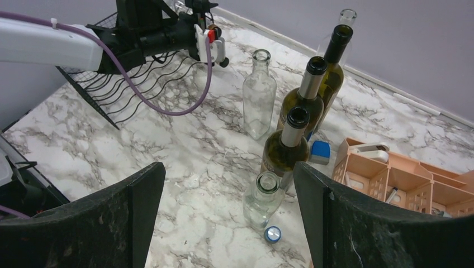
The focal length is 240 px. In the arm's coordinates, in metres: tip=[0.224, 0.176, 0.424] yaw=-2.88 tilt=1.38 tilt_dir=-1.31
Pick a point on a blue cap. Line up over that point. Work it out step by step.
Blue cap: pixel (272, 234)
Spot straight below the gripper: (242, 238)
Gap right in the picture ≈ 0.058 m
Gap up in the picture ≈ 0.001 m
Picture right, in the arm's axes = (cos(yaw), sin(yaw)) = (cos(-2.88), sin(-2.88)) = (-0.966, -0.259)
Picture up, in the arm's axes = (-sin(yaw), cos(yaw)) = (0.259, -0.966)
Move = gap right × picture right + gap up × picture up = 0.058 × (-0.966, -0.259) + 0.001 × (0.259, -0.966) = (-0.056, -0.016) m
Goal = tip + move = (0.224, 0.176) + (-0.056, -0.016) = (0.168, 0.160) m
Length of the move = √((-0.056)² + (-0.016)²) = 0.058 m
Lined up before the move (within 0.02 m)? 0.058 ≥ 0.02, so no
